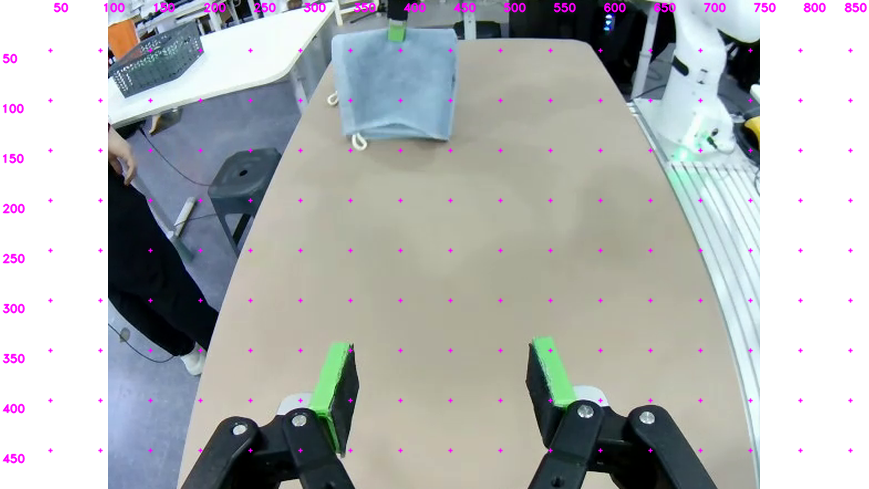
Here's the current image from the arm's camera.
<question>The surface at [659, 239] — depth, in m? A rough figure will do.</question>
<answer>About 0.45 meters.</answer>
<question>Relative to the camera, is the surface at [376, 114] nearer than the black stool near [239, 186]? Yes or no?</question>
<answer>Yes.</answer>
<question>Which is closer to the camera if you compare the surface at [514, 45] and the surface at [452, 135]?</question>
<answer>The surface at [452, 135].</answer>
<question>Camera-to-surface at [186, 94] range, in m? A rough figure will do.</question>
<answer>About 0.90 meters.</answer>
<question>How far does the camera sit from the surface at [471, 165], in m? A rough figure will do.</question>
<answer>About 0.56 meters.</answer>
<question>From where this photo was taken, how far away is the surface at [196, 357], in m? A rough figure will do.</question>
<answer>About 1.30 meters.</answer>
